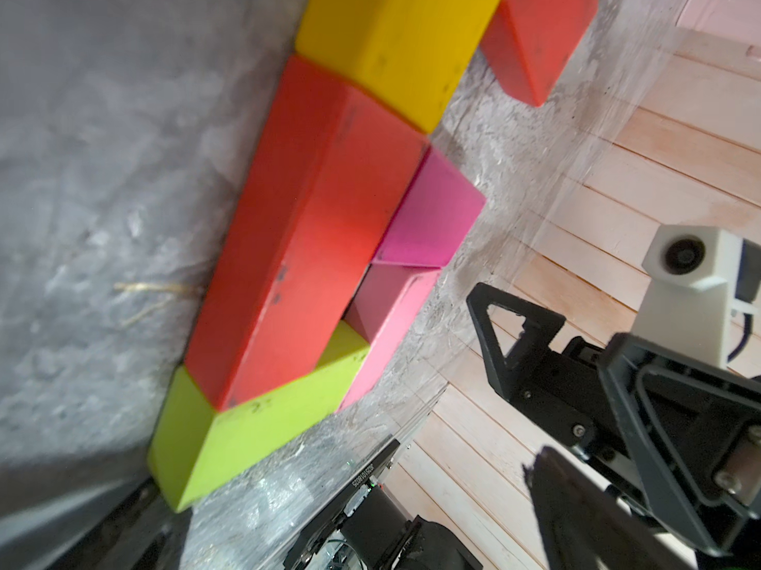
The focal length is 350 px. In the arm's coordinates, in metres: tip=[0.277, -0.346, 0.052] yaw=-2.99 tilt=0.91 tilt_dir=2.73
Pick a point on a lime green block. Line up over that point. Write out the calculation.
Lime green block: pixel (208, 444)
Where the gripper would land: (312, 409)
Error right in the image ~ -0.023 m
Error up in the image ~ 0.030 m, after correcting for the viewing angle (in raw pixels, the point is below the landing spot)
Image right, in the arm's axes = (cos(yaw), sin(yaw)) = (cos(-2.99), sin(-2.99)) = (-0.989, -0.151)
Image up, in the arm's axes = (-sin(yaw), cos(yaw)) = (0.151, -0.989)
Move = error right * image right + error up * image up = -0.023 * (-0.989, -0.151) + 0.030 * (0.151, -0.989) = (0.027, -0.026) m
Target = tip + move = (0.277, -0.346) + (0.027, -0.026) = (0.304, -0.372) m
Distance to move = sqrt(0.027**2 + (-0.026)**2) = 0.037 m
Lined up before moving (within 0.02 m)? 0.037 >= 0.02, so no
